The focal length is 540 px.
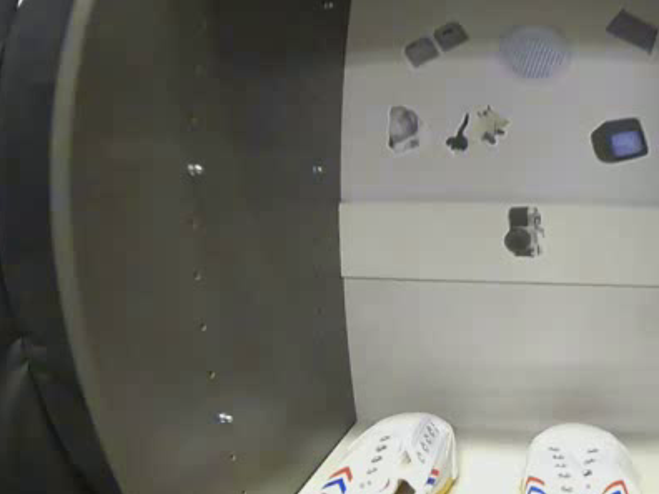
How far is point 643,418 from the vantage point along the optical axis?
1.272ft

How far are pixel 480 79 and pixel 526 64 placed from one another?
0.135 feet

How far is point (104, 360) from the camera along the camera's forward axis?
236 millimetres

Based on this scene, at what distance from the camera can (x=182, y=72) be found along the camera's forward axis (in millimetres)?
275

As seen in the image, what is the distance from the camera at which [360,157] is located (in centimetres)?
47.0

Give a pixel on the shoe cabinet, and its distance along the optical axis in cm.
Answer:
(192, 227), 29.7 cm

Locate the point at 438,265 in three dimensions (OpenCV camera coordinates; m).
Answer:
(0.091, 0.017, 0.449)

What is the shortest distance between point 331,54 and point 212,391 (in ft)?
1.032

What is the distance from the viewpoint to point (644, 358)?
384 millimetres

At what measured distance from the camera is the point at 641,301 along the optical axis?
382 millimetres

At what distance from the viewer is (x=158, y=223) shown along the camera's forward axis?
0.891 ft

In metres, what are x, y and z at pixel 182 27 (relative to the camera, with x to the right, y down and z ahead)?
(-0.090, -0.132, 0.266)

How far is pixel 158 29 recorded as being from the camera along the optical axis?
250mm

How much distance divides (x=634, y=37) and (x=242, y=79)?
308mm

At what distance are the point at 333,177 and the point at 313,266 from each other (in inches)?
3.59
